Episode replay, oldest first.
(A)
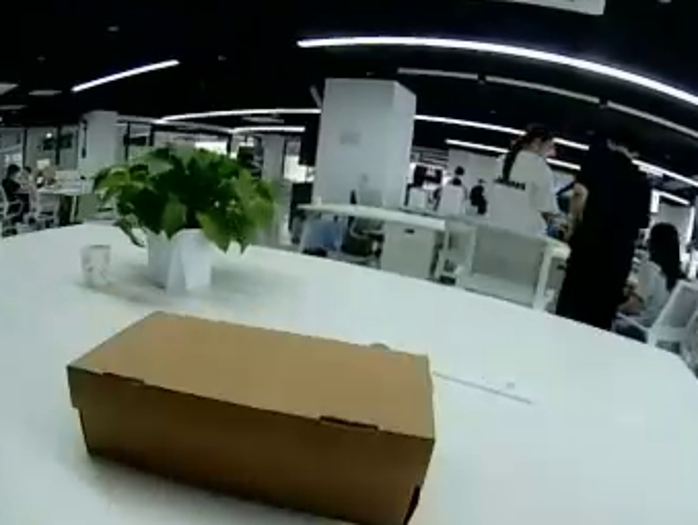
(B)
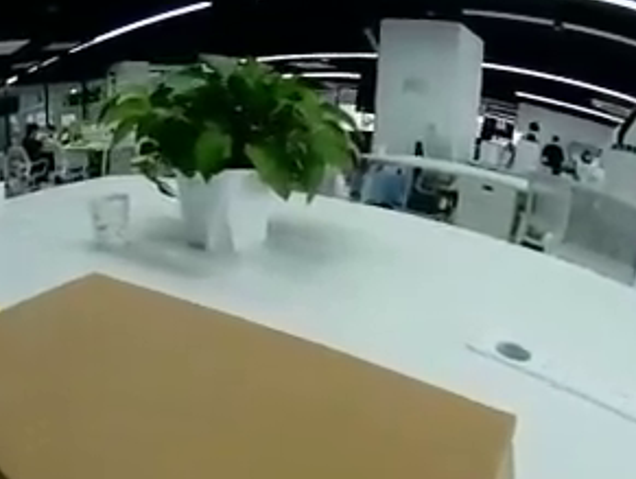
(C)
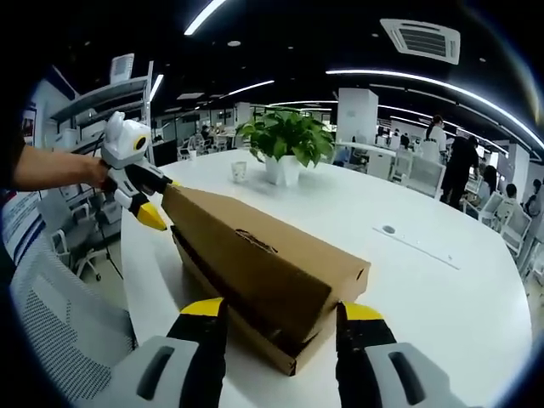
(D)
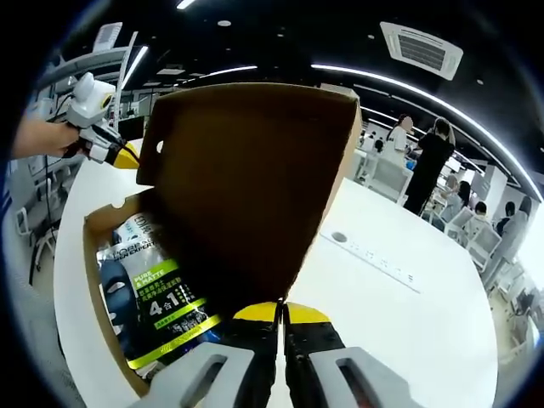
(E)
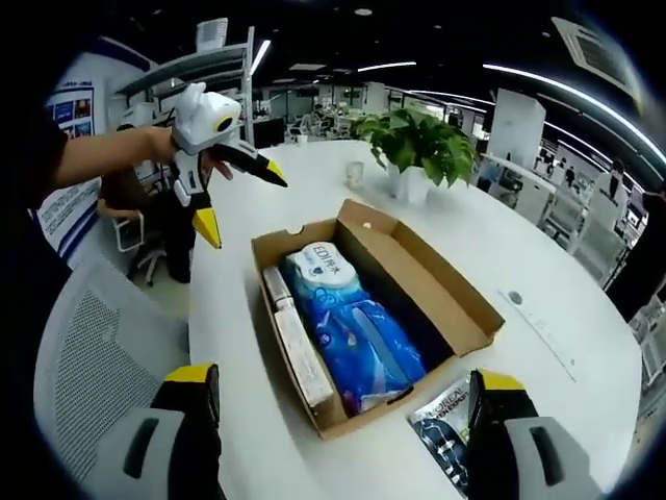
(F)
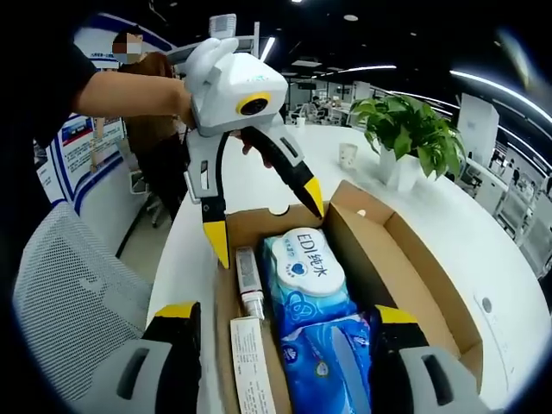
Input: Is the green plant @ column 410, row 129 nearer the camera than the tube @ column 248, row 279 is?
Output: No.
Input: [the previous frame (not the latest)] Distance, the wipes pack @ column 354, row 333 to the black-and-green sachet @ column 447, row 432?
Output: Roughly 0.6 feet.
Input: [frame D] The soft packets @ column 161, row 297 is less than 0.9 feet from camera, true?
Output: Yes.
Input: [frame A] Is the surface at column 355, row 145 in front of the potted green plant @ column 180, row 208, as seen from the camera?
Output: No.
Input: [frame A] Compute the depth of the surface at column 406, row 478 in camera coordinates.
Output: Roughly 0.9 feet.
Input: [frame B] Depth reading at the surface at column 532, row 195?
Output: Roughly 9.6 feet.
